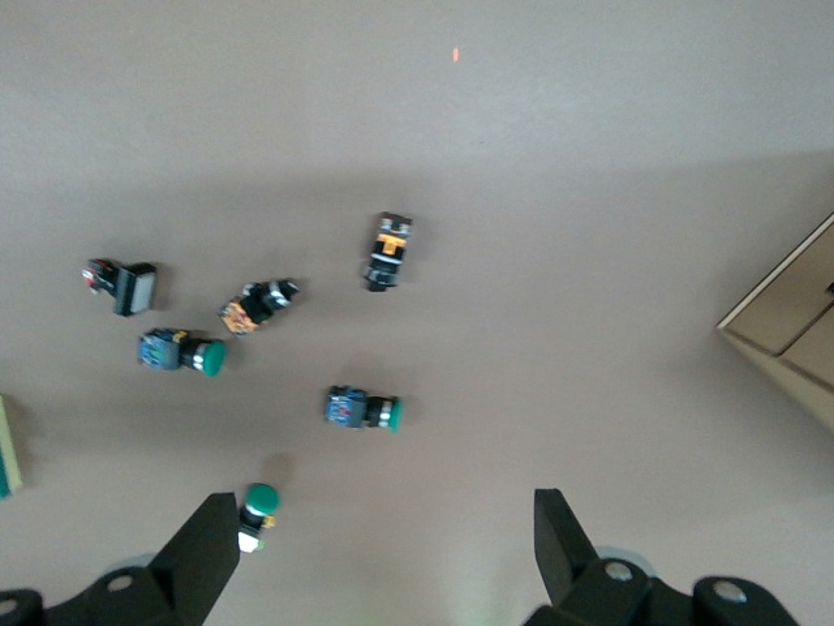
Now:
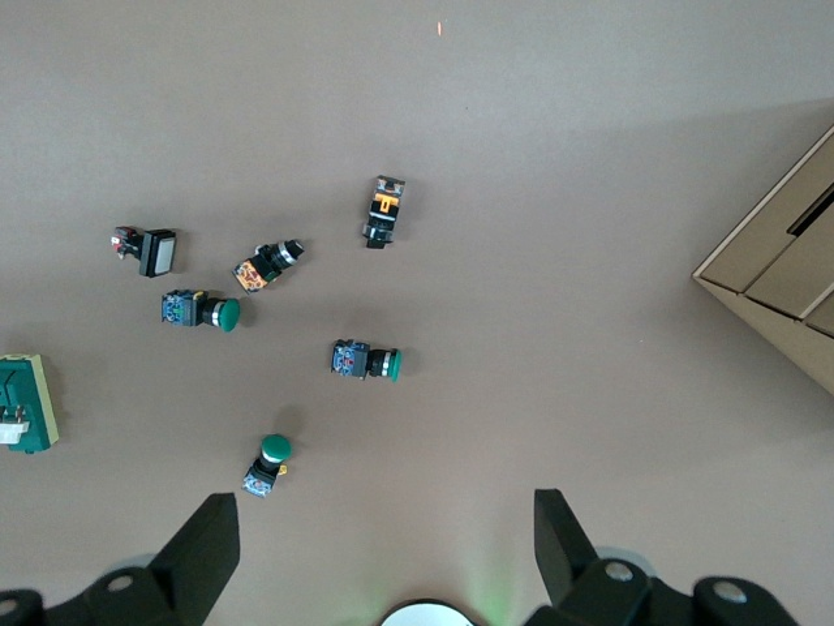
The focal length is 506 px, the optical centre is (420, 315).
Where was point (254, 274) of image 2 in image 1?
[243, 316]
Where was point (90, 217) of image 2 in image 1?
[60, 247]
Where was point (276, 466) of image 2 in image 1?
[261, 518]
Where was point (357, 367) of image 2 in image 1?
[354, 417]
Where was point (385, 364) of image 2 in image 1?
[383, 414]
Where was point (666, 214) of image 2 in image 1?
[692, 262]
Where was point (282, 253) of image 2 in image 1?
[273, 294]
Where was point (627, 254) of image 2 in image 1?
[648, 303]
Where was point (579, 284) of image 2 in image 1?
[595, 333]
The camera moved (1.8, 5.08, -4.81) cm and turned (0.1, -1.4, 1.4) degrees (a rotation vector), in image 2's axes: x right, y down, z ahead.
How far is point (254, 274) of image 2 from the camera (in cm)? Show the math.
Match in image 1: (243, 316)
Lens distortion: small
Corrected for the turn = (243, 316) rotated by (-0.1, 1.4, -1.4) degrees = (257, 321)
Disparity in y = 321 - 274 = 47 px
Pixels from centre = 321 - 315 = 6 px
Depth = (focal length * move down - pixels from centre * move ahead) / disparity = (506 * 5.08 - 6 * (-4.81)) / 47 = (2570.48 - (-28.86)) / 47 = 2599.34 / 47 = 55.3 cm
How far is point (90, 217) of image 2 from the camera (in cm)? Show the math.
Match in image 1: (60, 247)
Lens distortion: small
Corrected for the turn = (60, 247) rotated by (-0.1, 1.4, -1.4) degrees = (77, 258)
Disparity in y = 258 - 217 = 41 px
Pixels from centre = 258 - 315 = -57 px
Depth = (focal length * move down - pixels from centre * move ahead) / disparity = (506 * 5.08 - (-57) * (-4.81)) / 41 = (2570.48 - 274.17) / 41 = 2296.31 / 41 = 56.0 cm
